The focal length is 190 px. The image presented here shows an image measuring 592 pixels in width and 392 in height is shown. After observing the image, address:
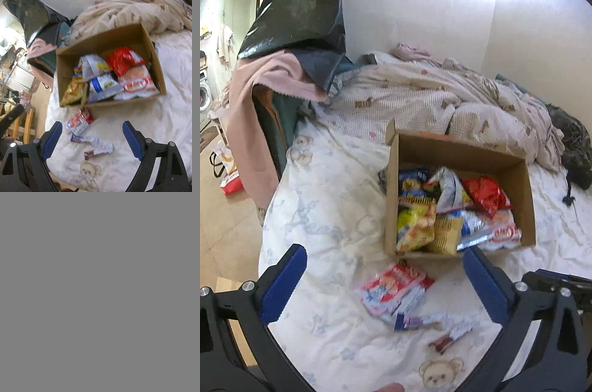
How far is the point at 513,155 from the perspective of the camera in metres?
0.311

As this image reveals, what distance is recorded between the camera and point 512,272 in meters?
0.313

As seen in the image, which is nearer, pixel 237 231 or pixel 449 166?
pixel 449 166

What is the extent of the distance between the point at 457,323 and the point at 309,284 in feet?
0.824

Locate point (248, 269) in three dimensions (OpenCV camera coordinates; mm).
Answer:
(-676, 348, 609)

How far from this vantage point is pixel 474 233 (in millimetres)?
287

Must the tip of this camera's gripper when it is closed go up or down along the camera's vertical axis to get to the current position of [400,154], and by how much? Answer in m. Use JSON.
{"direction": "up", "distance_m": 0.109}

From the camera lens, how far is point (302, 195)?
14.34 inches

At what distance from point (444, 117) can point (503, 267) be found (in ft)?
1.505

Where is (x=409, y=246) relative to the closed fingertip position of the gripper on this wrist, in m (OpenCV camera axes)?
(0.027, 0.033, 0.109)

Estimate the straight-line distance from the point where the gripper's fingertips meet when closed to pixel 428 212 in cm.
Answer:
14.4

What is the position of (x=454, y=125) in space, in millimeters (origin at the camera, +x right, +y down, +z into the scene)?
(187, -222, 536)

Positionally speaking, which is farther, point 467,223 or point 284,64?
point 284,64

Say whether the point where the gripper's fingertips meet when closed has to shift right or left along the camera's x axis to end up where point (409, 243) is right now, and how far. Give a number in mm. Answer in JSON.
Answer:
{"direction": "right", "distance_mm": 26}

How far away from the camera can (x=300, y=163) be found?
431 millimetres

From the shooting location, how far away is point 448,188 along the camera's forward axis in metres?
0.295

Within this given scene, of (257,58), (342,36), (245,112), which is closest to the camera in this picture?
(245,112)

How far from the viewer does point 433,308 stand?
0.260m

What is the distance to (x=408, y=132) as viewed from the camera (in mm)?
276

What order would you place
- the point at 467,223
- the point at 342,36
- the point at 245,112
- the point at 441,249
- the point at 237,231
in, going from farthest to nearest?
the point at 237,231 → the point at 342,36 → the point at 245,112 → the point at 467,223 → the point at 441,249

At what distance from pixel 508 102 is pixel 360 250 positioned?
2.493 ft

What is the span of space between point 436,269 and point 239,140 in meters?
0.615

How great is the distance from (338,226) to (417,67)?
0.655 m

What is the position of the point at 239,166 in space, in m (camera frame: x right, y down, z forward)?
(-0.534, -0.100, 0.460)

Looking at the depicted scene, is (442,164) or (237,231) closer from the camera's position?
(442,164)

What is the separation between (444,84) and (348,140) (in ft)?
1.361

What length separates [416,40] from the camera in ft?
3.856
